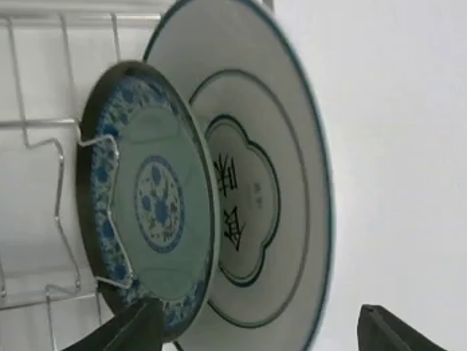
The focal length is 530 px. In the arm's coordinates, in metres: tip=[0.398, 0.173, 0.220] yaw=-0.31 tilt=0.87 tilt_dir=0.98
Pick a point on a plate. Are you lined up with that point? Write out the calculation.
Plate: at (219, 46)
Where the gripper would land if lowered straight down: (180, 273)
Error right in the image ≈ 0.016 m
Error up in the image ≈ 0.109 m
Image right, in the arm's axes = (cos(yaw), sin(yaw)) = (cos(-0.31), sin(-0.31)) = (0.952, -0.305)
Image up, in the arm's axes = (-sin(yaw), cos(yaw)) = (0.305, 0.952)
Move = error right · image right + error up · image up = 0.016 · (0.952, -0.305) + 0.109 · (0.305, 0.952) = (0.048, 0.099) m
Goal = tip + move = (0.398, 0.173) + (0.048, 0.099) = (0.446, 0.272) m
Distance to move = √(0.048² + 0.099²) = 0.110 m
Lined up (within 0.02 m)? 0.110 ≥ 0.02, so no
